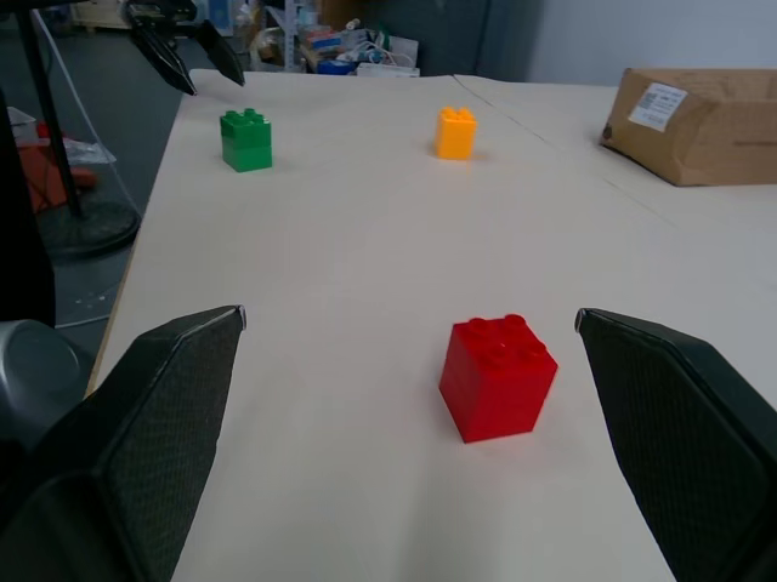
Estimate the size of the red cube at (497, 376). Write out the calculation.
True size ≈ 4.6 cm
Endpoints: (488, 319), (508, 435)
Size in pixels = sqrt((508 - 488)^2 + (435 - 319)^2) = 118 px
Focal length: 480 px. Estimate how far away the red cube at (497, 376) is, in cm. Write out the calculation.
Depth = focal length * true size / size in pixels = 480 * 4.6 / 118 = 18.7 cm
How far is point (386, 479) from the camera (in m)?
0.170
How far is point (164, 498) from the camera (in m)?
0.064
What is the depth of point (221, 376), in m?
0.088
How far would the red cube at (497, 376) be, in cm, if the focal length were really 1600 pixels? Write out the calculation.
Depth = focal length * true size / size in pixels = 1600 * 4.6 / 118 = 62.4 cm
